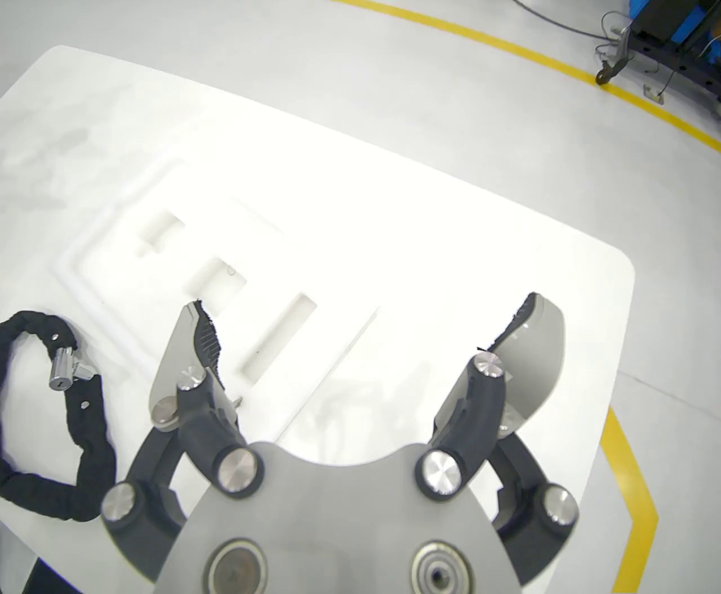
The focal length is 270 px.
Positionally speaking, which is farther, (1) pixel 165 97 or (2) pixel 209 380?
(1) pixel 165 97

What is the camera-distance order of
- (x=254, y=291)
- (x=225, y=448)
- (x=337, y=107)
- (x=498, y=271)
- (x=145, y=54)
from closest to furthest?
(x=225, y=448), (x=254, y=291), (x=498, y=271), (x=337, y=107), (x=145, y=54)

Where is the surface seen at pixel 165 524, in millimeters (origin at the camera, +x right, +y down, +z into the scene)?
(-47, 60, 64)

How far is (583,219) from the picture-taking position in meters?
0.991

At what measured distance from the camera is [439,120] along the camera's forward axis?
1.103m

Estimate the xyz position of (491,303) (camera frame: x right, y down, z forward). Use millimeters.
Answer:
(157, 16, 294)

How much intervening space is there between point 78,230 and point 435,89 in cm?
137.3

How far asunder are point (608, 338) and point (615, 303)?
44 mm

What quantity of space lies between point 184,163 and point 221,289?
0.646 feet

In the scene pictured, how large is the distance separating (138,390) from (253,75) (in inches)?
55.35

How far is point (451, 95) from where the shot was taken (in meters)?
1.142

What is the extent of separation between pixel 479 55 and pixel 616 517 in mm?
1941

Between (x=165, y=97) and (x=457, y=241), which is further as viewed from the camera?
(x=165, y=97)

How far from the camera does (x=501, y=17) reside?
132.0cm

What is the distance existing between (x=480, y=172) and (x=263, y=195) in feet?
3.298

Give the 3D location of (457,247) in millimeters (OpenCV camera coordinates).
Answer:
(124, -49, 311)

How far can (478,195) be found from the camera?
1.071 feet

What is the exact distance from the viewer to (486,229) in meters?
0.316

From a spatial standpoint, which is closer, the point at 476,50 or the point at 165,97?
the point at 165,97

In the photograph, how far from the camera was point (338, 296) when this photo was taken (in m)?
0.267

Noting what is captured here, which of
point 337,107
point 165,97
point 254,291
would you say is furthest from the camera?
point 337,107

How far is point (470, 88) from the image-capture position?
1157 mm

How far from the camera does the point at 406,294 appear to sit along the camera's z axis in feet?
0.975
